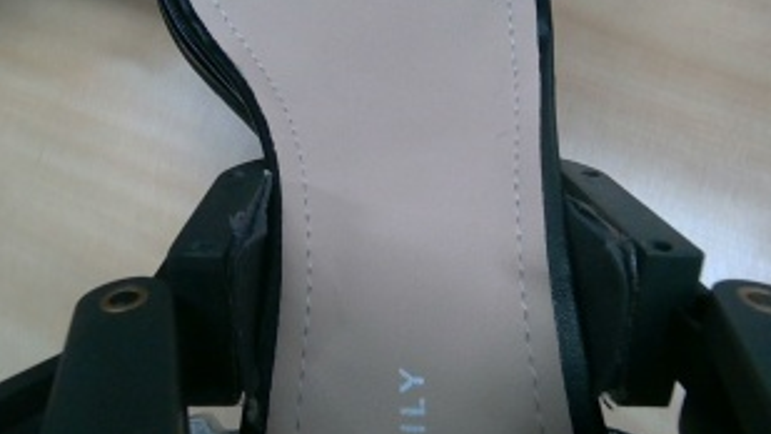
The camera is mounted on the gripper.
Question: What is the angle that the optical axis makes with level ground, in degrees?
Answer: 78

